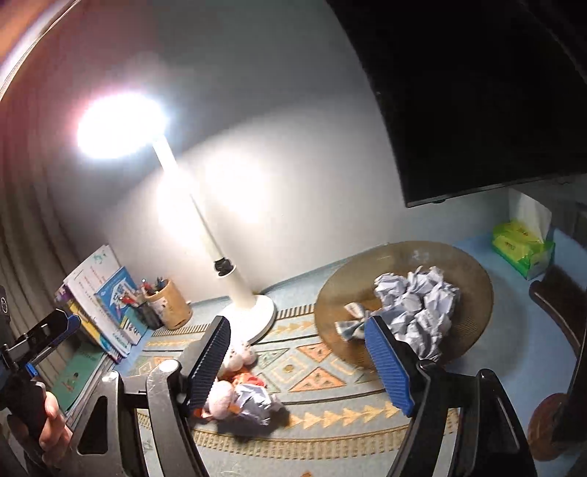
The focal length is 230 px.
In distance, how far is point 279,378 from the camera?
1.089 feet

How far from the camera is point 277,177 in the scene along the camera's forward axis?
0.429 m

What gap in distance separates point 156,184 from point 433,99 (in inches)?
23.41

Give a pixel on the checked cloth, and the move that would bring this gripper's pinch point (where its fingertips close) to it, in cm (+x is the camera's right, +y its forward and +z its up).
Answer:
[351, 323], offset (8.4, 19.8, -6.2)

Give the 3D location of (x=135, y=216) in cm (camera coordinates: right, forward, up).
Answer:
(-44.3, 50.2, 11.6)

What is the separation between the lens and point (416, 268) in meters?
0.374

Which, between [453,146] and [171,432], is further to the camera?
[453,146]

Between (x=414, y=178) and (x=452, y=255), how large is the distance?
14.8cm

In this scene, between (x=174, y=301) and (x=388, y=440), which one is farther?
(x=174, y=301)

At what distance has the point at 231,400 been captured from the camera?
246 mm

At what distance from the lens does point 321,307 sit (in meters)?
0.353

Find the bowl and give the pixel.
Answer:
[473, 279]

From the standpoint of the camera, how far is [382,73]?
22.5 centimetres

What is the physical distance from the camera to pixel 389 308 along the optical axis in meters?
0.315

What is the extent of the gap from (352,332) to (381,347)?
9.48 inches

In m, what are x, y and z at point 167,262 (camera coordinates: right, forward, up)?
(-0.362, 0.563, -0.010)

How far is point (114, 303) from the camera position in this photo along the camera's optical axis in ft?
1.677

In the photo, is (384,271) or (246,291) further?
(246,291)

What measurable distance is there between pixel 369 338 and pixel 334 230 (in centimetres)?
38.1
